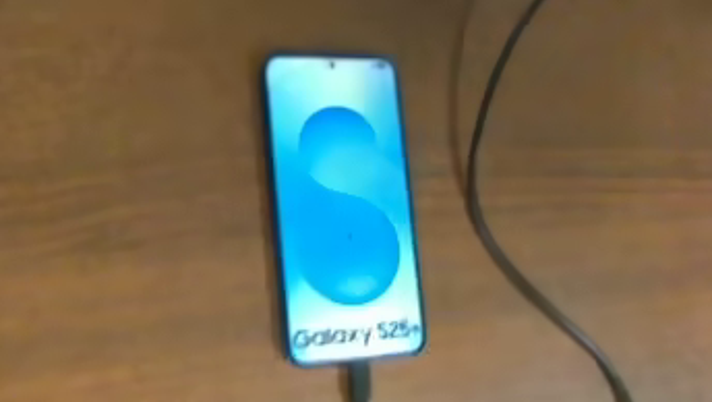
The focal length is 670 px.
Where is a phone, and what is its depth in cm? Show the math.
Pixel: (344, 233)
Endpoints: (331, 56), (356, 360)
Size in the image = sqrt((356 - 331)^2 + (360 - 56)^2) = 305 px
Physical size ≈ 15.6 cm
Distance from the camera = focal length * physical size / size in the image = 670 * 15.6 / 305 = 34.3 cm
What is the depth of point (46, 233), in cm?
30.6
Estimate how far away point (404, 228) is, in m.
0.347
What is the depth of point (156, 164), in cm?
32.4
